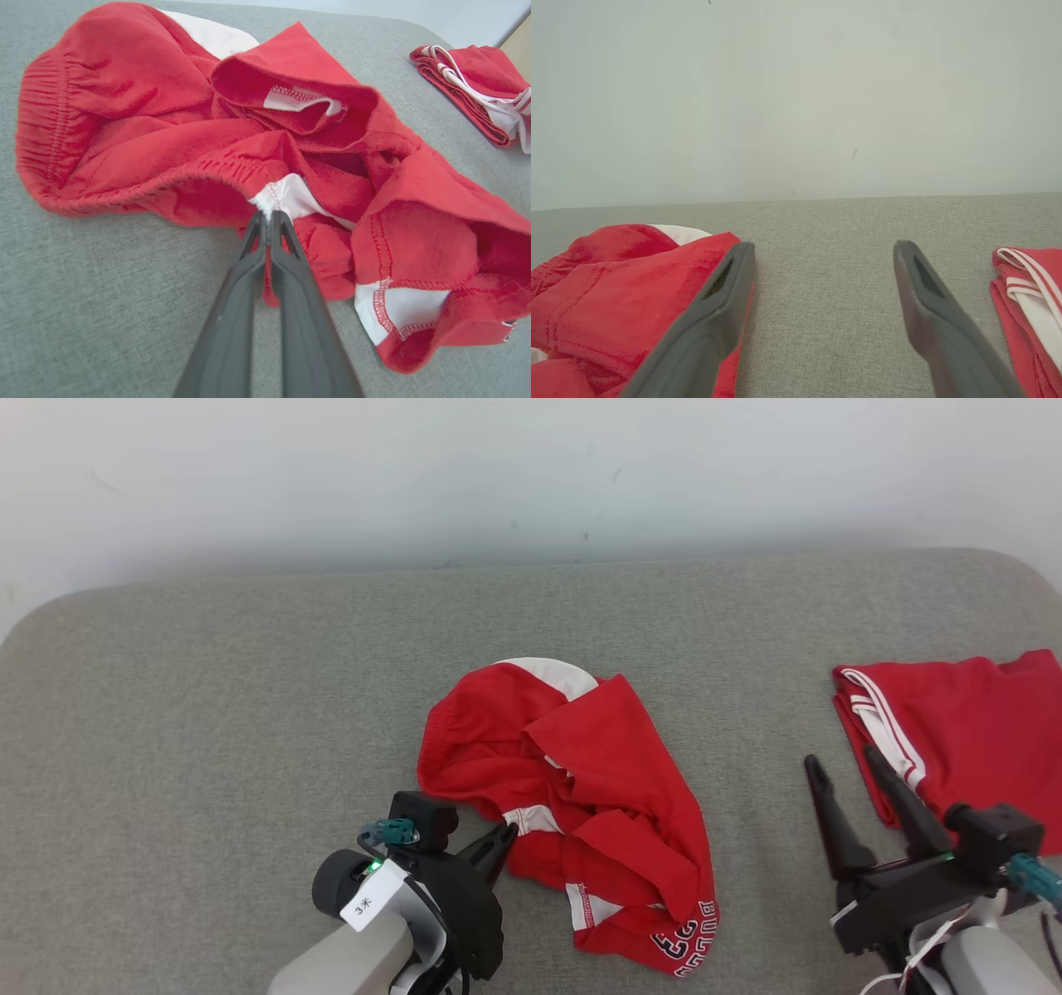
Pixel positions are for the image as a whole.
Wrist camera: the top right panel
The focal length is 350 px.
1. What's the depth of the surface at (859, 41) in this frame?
18.5 inches
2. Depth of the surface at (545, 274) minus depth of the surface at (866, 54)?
-7.1 inches
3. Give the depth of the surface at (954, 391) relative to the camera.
2.4 inches
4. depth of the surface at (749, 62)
20.9 inches
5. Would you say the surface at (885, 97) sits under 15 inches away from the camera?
no
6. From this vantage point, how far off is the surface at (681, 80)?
22.8 inches
